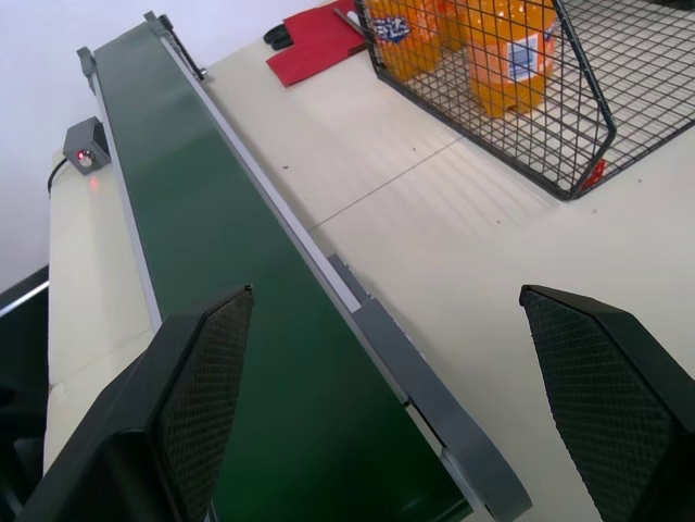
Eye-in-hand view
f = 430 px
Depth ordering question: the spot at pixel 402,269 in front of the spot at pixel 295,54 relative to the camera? Yes.
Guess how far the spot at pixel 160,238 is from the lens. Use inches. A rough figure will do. Looks like 10 inches.
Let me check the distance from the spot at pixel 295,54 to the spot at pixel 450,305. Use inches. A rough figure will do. Roughly 16 inches.
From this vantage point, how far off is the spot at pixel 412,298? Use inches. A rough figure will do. The spot at pixel 412,298 sits about 11 inches away.
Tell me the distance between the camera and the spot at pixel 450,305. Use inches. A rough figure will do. I'd say 10 inches.
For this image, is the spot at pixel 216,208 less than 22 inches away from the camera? Yes.
